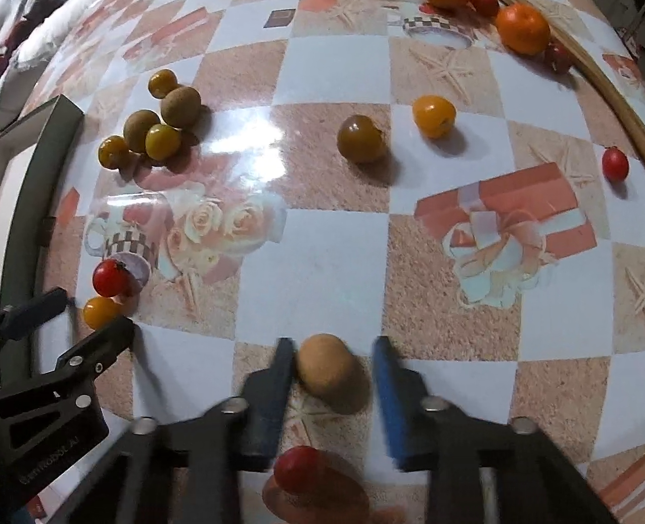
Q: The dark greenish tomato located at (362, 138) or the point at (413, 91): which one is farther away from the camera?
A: The more distant is the point at (413, 91).
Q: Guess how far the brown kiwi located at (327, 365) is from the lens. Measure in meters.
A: Maybe 0.109 meters.
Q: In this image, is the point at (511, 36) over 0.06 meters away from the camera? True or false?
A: True
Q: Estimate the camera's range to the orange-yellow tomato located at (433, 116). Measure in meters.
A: About 0.125 meters from the camera.
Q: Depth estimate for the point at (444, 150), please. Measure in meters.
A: Approximately 0.136 meters.
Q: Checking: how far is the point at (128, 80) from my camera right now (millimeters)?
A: The camera is 189 millimeters from the point at (128, 80).
